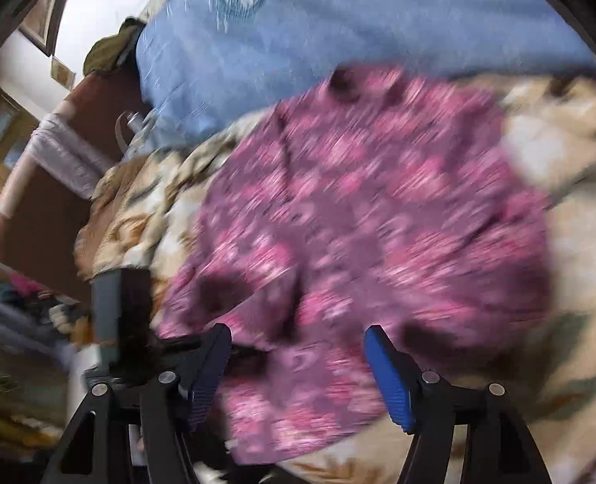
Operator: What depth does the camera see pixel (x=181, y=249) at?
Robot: 381 mm.
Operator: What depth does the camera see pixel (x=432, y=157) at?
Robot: 183 mm.
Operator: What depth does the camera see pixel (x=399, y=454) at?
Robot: 122 mm.
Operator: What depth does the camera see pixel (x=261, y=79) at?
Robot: 410 mm.
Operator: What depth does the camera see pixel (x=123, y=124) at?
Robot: 615 mm.
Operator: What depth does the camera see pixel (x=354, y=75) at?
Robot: 292 mm.
